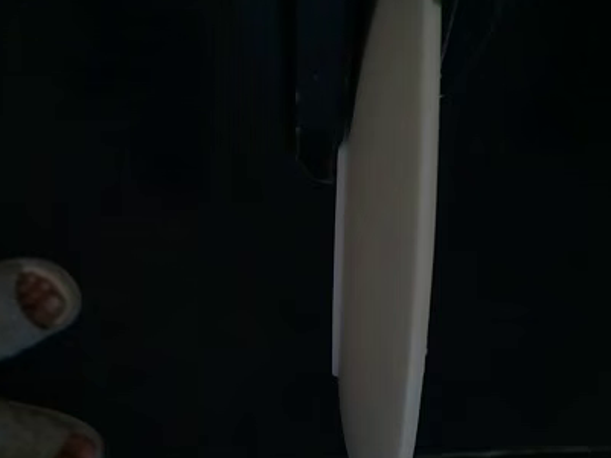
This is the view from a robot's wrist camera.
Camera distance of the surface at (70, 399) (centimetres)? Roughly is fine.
That's 76 centimetres.
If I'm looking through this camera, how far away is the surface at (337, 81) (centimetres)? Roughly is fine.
Close to 8 centimetres.
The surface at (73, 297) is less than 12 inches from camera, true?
No
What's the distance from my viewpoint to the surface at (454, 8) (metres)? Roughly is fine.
Looks like 0.07 metres.
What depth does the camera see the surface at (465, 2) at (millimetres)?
About 69 millimetres.
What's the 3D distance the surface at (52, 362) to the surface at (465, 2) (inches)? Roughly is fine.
Somewhere around 31 inches.
